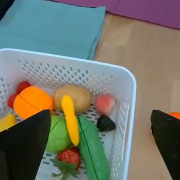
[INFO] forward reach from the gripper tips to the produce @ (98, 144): 8.2 centimetres
